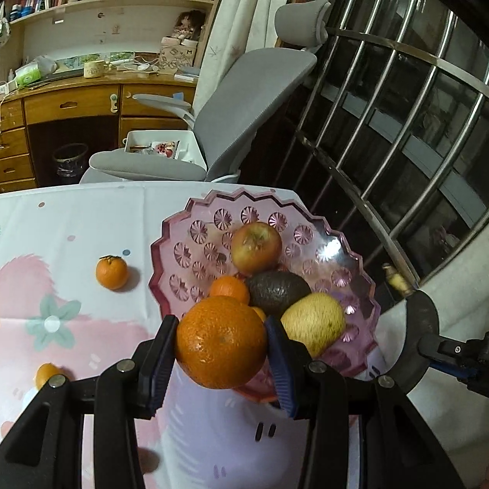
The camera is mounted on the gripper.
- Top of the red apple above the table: 0.067 meters
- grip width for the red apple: 0.064 meters
